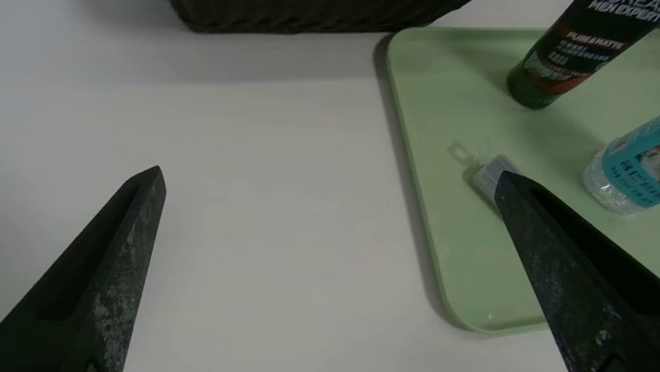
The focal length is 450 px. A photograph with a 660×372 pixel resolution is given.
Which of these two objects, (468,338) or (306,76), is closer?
(468,338)

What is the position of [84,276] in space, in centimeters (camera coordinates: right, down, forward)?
(-4.6, 1.7, 8.0)

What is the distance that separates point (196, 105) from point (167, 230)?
105mm

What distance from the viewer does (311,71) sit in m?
0.388

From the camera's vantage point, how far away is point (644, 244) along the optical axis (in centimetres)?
39.4

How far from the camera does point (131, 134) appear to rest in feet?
1.076

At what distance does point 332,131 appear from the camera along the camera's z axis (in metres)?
0.370

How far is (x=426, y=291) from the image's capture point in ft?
1.100

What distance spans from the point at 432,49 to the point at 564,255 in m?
0.361

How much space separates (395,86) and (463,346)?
0.211 metres

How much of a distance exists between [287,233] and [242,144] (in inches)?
3.12

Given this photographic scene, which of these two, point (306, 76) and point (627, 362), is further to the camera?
point (306, 76)

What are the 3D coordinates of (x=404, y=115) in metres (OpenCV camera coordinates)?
(0.060, -0.058, 0.375)

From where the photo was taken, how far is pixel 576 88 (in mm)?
446

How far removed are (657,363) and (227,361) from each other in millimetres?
258

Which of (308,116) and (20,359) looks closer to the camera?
(20,359)

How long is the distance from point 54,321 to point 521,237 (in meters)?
0.104

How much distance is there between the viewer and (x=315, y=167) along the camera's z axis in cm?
35.3

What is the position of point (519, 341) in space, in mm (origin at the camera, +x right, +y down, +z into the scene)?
(140, 115, 337)

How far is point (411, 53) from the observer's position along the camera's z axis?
16.40 inches

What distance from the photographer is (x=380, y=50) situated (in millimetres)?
415

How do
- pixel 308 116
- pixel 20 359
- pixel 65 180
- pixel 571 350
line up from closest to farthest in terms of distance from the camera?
pixel 20 359 → pixel 571 350 → pixel 65 180 → pixel 308 116

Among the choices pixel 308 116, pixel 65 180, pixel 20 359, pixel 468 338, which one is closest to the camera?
pixel 20 359
